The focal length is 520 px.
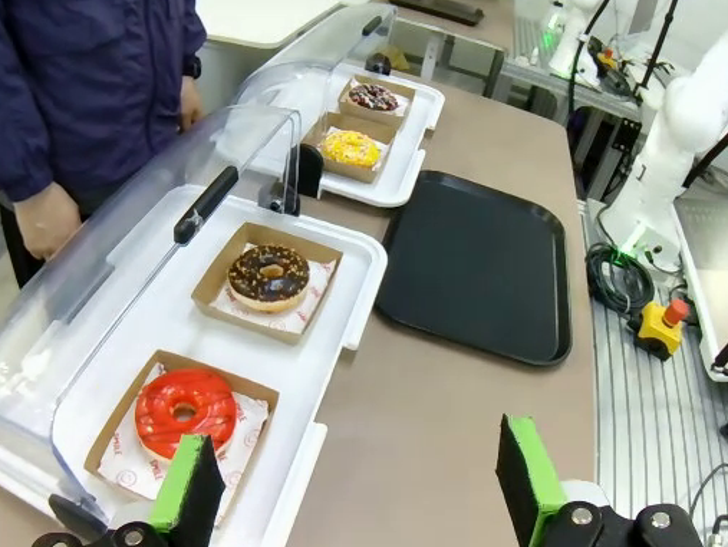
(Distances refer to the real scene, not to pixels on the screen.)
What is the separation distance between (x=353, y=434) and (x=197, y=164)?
0.301 m

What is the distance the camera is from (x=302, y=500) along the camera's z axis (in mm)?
427

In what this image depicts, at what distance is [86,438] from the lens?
41.6 cm

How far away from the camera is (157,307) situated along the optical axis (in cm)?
54.3

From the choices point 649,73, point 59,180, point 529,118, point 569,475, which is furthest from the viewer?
point 649,73

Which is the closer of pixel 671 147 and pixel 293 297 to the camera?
pixel 293 297

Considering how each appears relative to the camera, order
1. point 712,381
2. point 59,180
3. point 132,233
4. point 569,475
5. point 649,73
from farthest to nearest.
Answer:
point 649,73 → point 712,381 → point 59,180 → point 569,475 → point 132,233

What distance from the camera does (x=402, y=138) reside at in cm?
89.9

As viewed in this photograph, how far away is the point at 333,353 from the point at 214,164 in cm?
23.0

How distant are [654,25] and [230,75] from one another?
2448 millimetres

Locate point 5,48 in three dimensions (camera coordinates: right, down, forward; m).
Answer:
(-0.393, -0.258, 0.441)

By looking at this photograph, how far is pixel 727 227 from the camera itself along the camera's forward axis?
41.53 inches

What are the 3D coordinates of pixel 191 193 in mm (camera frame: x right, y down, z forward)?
(-150, -72, 432)

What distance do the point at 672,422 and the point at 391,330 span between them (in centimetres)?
52.6

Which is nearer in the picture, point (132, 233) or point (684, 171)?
point (132, 233)

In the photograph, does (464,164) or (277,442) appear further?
(464,164)

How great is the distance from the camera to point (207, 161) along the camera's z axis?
1.537 feet

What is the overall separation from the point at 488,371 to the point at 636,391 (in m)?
0.374

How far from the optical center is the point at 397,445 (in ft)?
1.598

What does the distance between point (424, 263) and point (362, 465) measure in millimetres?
307

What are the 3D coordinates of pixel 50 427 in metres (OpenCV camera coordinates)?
(-0.185, 0.089, 0.258)

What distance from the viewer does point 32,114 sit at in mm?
491

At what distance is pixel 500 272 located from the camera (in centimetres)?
70.4
